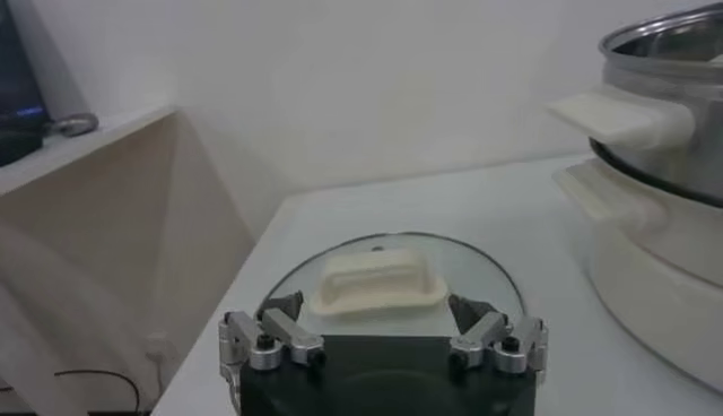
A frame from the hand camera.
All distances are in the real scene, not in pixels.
For the log: distance between the spot at pixel [601, 153] and the spot at pixel [628, 373]? A rough figure will do.
Answer: Estimated: 17 cm.
Which is closer to where the photo was taken from, the spot at pixel [325, 382] or the spot at pixel [280, 180]?
Answer: The spot at pixel [325, 382], by the look of it.
Estimate the extra distance from the camera to the spot at pixel [420, 201] compared with the spot at pixel [601, 153]. A rough figure will do.
Answer: I'd say 30 cm.
Check whether the distance from the camera to the spot at pixel [122, 386] is below 50 cm. Answer yes or no.
Answer: No.
Farther one, the spot at pixel [639, 193] or the spot at pixel [628, 373]?
Answer: It would be the spot at pixel [628, 373].
